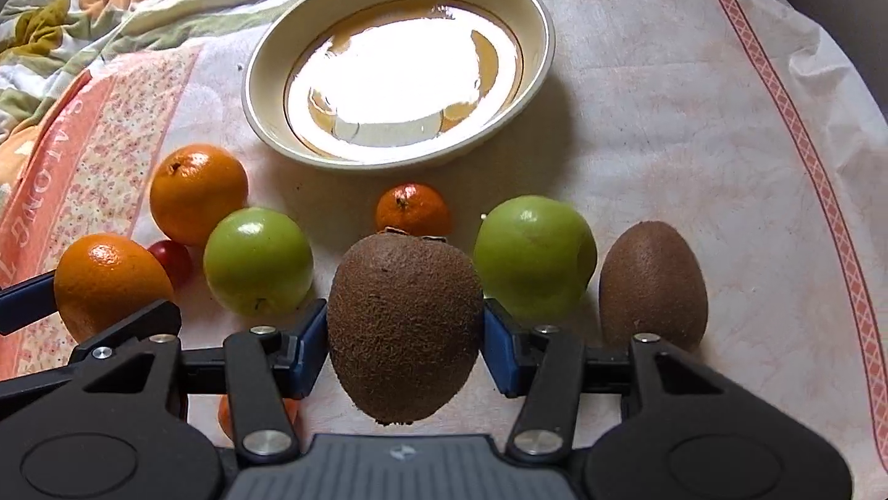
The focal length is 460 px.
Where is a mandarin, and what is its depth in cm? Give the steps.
Pixel: (411, 208)
Opposite edges: (376, 205), (450, 213)
Apparent span = √((450 - 376)² + (213 - 205)²) = 74 px
Real span ≈ 3.6 cm
Depth = focal length · real span / apparent span = 460 · 3.6 / 74 = 22.4 cm
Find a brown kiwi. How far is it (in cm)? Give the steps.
Pixel: (405, 327)
Opposite edges: (328, 327), (482, 327)
Apparent span = 482 - 328 = 154 px
Real span ≈ 4.2 cm
Depth = focal length · real span / apparent span = 460 · 4.2 / 154 = 12.5 cm
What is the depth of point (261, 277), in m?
0.205
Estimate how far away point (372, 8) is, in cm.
34.2
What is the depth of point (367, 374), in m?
0.114
